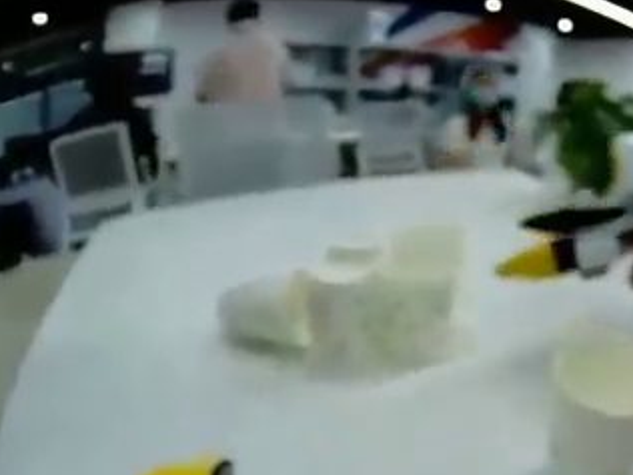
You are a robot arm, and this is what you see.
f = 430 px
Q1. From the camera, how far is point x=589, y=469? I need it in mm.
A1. 162 millimetres

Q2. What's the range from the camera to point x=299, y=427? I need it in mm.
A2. 292 millimetres

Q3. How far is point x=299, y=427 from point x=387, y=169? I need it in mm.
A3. 2938 millimetres

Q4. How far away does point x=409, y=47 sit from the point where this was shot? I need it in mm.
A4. 5257 millimetres

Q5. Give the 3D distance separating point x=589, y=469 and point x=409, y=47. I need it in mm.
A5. 5837 millimetres

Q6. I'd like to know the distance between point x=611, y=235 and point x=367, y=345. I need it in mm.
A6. 218 millimetres

